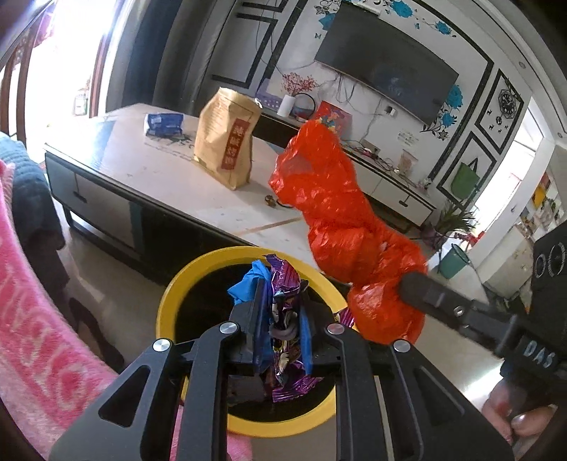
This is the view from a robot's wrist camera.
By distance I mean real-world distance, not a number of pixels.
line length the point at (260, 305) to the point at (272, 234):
0.42 m
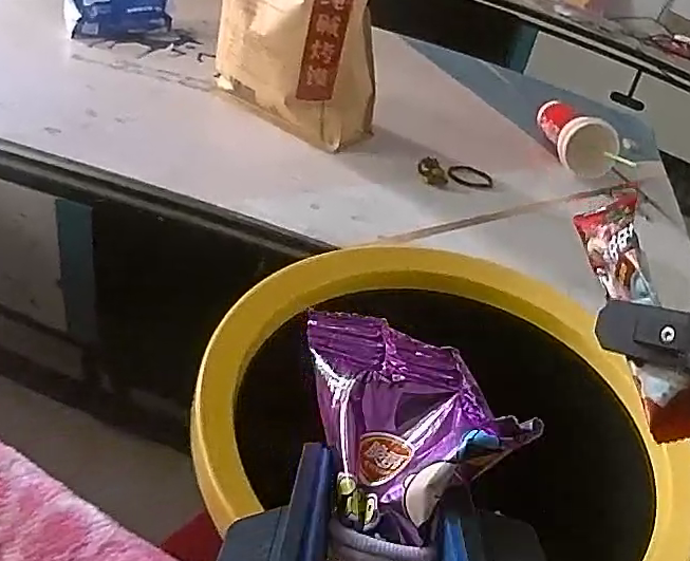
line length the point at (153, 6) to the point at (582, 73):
1.27 m
